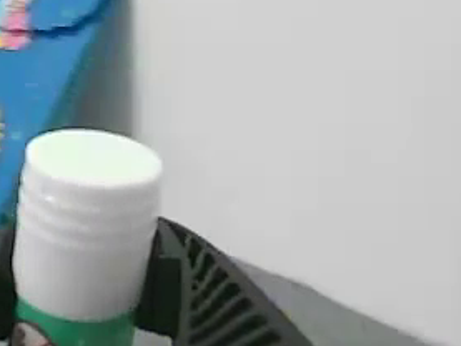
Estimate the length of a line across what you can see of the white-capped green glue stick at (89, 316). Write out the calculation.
Actual size ~ 1.9 cm
Edge pixels: (15, 310), (133, 320)
Size in pixels = sqrt((133 - 15)**2 + (320 - 310)**2) = 118 px
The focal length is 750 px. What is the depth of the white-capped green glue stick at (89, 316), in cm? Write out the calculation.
Distance = focal length * actual size / size in pixels = 750 * 1.9 / 118 = 12.1 cm
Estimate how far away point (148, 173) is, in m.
0.114
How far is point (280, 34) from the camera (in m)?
0.544
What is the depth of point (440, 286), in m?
0.511
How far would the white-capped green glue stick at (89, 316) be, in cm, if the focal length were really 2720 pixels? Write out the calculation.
Distance = focal length * actual size / size in pixels = 2720 * 1.9 / 118 = 43.8 cm
